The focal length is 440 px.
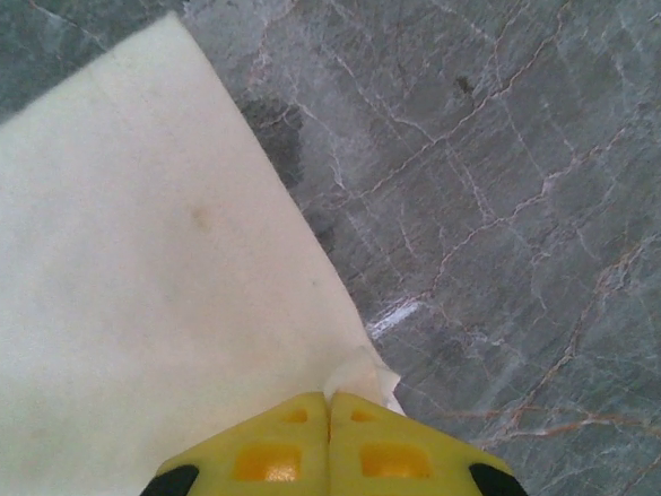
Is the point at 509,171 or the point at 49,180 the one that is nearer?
the point at 49,180

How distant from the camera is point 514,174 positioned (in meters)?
0.127

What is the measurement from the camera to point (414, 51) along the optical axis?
113 millimetres

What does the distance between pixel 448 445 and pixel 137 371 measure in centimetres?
8.3

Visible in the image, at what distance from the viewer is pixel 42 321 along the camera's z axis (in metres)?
0.108

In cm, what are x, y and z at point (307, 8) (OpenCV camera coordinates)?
(-0.5, -5.8, 10.6)

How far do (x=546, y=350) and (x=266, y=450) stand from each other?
0.353ft

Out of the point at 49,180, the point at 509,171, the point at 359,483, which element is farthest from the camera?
the point at 509,171

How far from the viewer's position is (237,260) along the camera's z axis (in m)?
0.114

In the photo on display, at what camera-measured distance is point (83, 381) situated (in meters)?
0.113

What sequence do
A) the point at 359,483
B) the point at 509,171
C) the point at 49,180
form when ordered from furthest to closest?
1. the point at 509,171
2. the point at 49,180
3. the point at 359,483

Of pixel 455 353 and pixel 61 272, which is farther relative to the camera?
pixel 455 353

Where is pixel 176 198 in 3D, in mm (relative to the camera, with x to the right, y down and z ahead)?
(-38, -12, 109)

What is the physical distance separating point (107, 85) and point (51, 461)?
0.318 ft

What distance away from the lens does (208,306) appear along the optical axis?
11.4 centimetres

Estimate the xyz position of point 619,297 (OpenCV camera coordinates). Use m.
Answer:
(0.095, 0.016, 0.143)

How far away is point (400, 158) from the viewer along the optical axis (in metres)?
0.119

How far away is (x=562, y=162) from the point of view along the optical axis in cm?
12.9

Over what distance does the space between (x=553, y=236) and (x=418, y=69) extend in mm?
65

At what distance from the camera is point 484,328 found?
136mm

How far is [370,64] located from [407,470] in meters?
0.092

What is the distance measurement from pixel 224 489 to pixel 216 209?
6.9 centimetres
